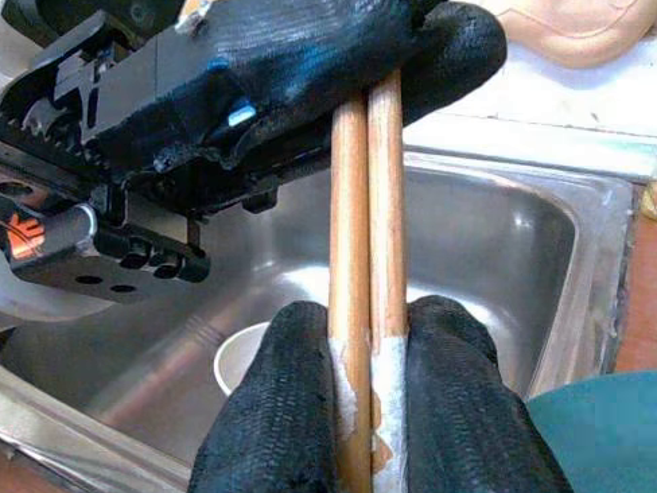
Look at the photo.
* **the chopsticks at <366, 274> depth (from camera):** 9.0 cm
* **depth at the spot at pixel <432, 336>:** 8.3 cm
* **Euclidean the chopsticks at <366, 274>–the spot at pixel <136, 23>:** 11.4 cm
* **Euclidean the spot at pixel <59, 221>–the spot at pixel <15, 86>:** 3.9 cm
